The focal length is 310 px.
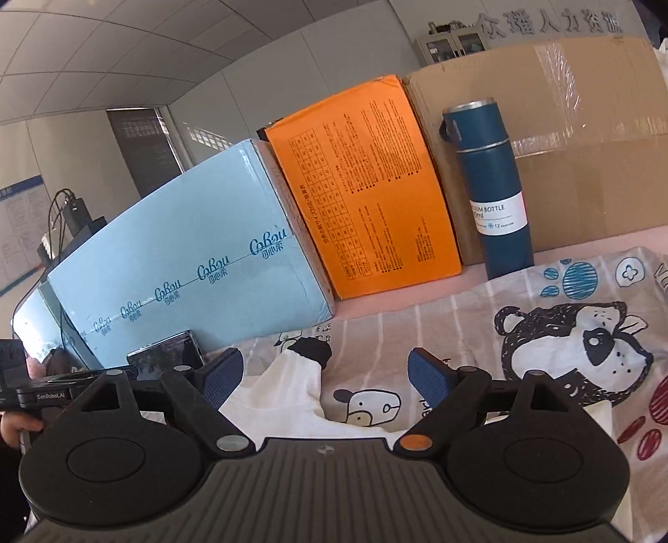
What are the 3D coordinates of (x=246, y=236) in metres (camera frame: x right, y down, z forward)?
(-0.103, -0.057, 0.409)

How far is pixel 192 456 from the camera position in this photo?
0.050m

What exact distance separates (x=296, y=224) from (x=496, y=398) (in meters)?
0.377

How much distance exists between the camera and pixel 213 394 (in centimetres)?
9.8

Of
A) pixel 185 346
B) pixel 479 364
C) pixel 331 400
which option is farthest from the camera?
pixel 185 346

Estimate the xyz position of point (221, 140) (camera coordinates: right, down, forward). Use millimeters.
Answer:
(-1428, -1938, 3944)

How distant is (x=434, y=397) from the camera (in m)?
0.098

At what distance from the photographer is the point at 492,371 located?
0.225m

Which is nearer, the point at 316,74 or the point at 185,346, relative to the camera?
the point at 185,346

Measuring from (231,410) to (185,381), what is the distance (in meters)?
0.244

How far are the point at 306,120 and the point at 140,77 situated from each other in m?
3.538

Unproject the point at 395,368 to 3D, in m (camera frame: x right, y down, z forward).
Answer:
(0.073, 0.091, 0.300)

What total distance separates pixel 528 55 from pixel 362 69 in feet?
12.613

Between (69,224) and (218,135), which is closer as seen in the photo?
(69,224)

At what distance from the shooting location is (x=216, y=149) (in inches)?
158.09

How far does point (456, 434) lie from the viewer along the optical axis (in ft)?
0.195

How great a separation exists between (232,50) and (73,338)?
3975 mm

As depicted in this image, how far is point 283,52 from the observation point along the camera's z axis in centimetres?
329.9

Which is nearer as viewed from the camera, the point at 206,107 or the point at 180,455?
the point at 180,455

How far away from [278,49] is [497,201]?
13.994ft

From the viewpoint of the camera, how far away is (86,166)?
2.375 m

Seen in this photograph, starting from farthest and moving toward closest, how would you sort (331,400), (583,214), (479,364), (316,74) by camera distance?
(316,74), (583,214), (331,400), (479,364)

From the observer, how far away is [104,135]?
2633 mm
